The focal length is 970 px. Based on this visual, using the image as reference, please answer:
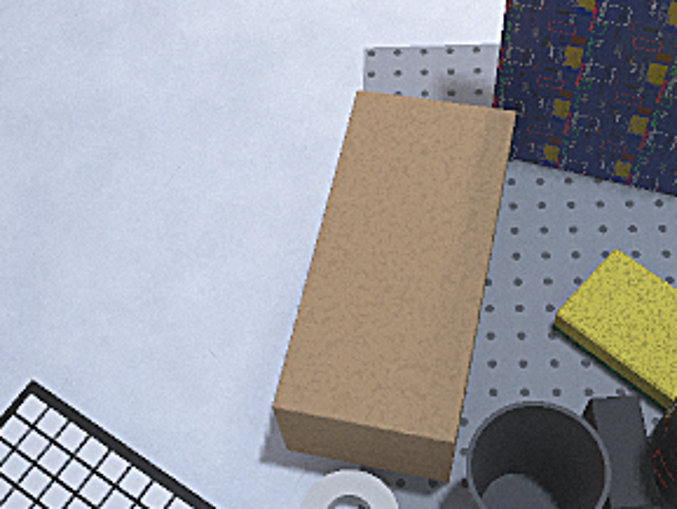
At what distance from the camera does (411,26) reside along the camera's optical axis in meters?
0.832

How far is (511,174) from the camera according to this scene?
0.754 metres

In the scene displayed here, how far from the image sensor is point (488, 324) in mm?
693

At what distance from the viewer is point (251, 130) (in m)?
0.791

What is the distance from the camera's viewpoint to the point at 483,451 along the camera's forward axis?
0.577 metres

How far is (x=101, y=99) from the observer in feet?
2.678

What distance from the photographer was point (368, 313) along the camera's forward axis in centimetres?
60.9

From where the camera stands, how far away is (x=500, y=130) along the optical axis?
671mm

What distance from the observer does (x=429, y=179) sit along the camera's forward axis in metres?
0.655

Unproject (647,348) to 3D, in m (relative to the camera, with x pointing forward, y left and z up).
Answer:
(0.649, -0.207, -0.063)
